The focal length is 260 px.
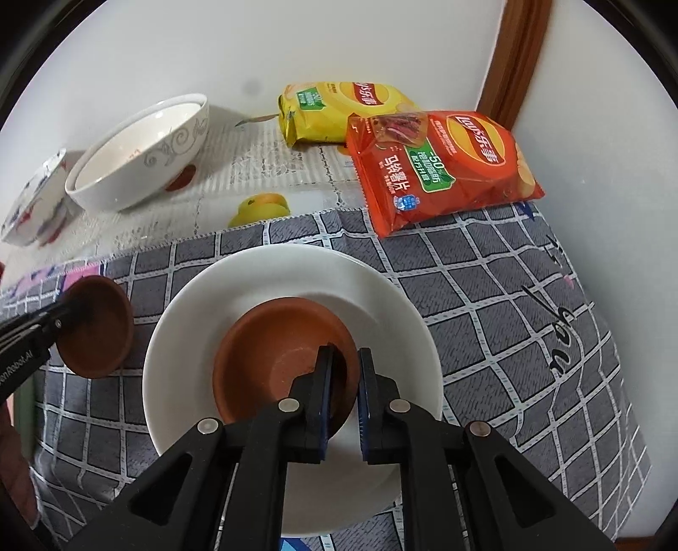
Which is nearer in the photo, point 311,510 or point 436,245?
point 311,510

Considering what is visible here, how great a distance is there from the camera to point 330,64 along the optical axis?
0.862ft

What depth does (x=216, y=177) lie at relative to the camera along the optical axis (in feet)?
0.749

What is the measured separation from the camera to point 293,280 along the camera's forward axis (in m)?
0.123

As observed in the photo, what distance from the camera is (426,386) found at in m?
0.094

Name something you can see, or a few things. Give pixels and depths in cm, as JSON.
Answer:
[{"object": "yellow crisp packet", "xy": [339, 110], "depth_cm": 22.6}, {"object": "red crisp packet", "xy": [445, 169], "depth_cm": 17.4}]

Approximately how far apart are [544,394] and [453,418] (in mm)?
69

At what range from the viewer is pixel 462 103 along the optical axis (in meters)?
0.343

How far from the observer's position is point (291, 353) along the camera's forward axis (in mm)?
125

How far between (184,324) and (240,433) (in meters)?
0.059

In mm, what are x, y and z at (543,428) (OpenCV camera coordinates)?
(140, 98, 123)

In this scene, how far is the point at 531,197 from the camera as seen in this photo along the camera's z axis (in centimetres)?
20.8

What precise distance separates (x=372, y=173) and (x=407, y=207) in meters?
0.038

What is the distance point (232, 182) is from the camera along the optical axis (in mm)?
223

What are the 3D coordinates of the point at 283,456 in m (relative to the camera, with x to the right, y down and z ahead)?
(-0.017, 0.048, 0.062)

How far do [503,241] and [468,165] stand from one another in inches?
3.13

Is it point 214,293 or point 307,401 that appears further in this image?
point 214,293

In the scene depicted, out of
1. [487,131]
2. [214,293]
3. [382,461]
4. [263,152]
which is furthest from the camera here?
[263,152]
